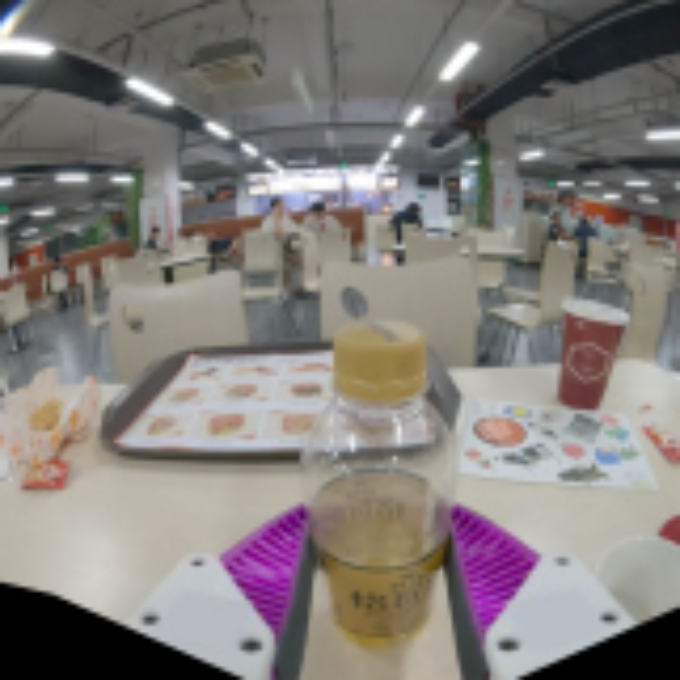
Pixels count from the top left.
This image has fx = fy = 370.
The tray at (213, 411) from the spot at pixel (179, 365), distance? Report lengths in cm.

18.9cm.

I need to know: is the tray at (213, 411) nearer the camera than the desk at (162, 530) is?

No.

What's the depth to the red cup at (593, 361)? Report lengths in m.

0.352m.

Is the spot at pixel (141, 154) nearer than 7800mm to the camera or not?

Yes.

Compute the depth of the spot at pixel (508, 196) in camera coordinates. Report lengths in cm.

583.9cm.

